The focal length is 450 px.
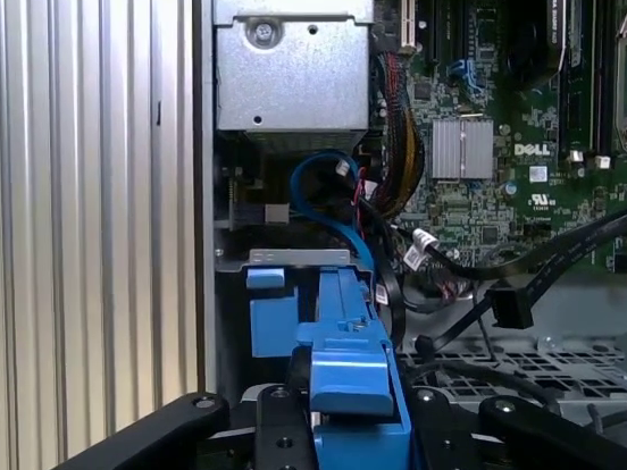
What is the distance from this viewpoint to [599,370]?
30.7cm

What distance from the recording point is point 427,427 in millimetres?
100

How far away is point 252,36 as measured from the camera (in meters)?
0.18

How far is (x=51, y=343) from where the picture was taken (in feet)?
1.15

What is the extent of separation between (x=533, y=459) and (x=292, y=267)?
12.2cm

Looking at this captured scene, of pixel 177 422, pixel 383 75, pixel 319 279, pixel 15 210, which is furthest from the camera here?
pixel 15 210

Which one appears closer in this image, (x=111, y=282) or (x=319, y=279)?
(x=319, y=279)

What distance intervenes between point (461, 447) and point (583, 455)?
23mm

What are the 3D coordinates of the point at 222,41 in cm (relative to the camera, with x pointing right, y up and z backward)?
(-3.7, 7.9, -18.0)

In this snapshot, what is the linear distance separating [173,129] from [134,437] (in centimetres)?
29.1

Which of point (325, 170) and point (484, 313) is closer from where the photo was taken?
point (325, 170)

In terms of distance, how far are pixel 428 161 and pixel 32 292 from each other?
322mm

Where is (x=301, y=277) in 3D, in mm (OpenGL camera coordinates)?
(-5, -19, -203)

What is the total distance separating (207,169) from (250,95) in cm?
3.5

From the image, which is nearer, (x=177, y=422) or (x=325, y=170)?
(x=177, y=422)

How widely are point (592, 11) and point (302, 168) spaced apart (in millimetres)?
227

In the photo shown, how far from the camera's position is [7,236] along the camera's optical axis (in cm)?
34.6

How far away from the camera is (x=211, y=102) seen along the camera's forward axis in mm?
178

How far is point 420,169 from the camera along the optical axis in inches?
10.25

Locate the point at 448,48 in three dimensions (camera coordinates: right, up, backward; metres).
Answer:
(0.097, 0.135, -0.322)

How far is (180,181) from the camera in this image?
34.9 centimetres

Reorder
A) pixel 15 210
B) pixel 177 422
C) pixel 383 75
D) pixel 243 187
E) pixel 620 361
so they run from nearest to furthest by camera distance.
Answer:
pixel 177 422 → pixel 243 187 → pixel 383 75 → pixel 620 361 → pixel 15 210

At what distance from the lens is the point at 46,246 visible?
0.35 metres
